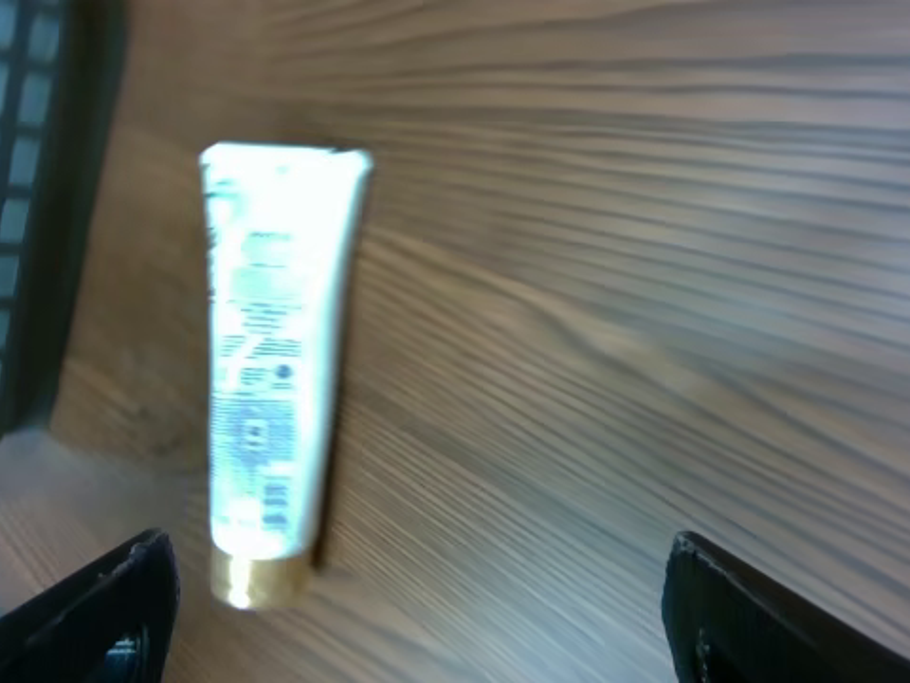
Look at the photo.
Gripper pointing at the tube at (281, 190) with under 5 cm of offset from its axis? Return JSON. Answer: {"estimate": false}
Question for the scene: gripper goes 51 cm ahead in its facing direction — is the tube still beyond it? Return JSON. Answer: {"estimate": false}
